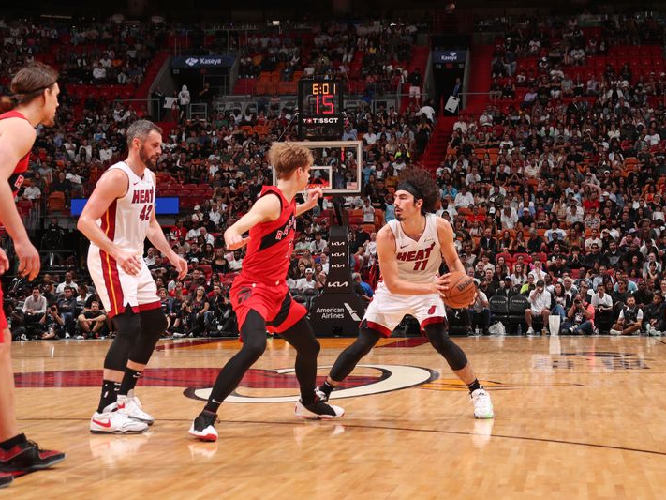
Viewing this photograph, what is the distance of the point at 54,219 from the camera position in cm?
2185

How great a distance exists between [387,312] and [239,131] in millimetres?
20230

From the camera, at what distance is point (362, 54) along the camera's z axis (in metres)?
31.0

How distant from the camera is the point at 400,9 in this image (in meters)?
34.7

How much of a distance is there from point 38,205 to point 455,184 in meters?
11.0

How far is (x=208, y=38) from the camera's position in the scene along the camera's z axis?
1286 inches

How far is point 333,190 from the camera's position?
47.9 feet

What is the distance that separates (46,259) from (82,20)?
16.8m

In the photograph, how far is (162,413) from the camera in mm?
6284

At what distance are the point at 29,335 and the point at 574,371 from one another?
441 inches

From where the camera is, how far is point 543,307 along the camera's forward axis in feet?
53.1

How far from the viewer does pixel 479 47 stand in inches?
1249

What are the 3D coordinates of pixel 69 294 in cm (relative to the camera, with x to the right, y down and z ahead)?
(-532, 89, 1710)

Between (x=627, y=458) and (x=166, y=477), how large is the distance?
2.41m

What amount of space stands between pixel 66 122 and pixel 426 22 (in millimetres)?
14214

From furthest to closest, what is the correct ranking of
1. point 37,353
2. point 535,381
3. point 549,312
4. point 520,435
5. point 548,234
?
point 548,234 > point 549,312 > point 37,353 > point 535,381 > point 520,435

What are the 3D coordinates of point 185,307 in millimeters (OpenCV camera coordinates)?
(-2893, 1117, 16549)

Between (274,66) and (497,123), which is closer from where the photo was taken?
(497,123)

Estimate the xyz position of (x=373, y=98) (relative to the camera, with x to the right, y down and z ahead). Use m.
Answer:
(1.30, -4.85, 27.31)

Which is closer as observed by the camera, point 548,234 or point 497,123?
point 548,234

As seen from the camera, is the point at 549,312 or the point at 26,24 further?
the point at 26,24

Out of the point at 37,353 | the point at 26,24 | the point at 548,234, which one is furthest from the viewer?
the point at 26,24

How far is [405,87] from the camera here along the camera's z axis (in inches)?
1113
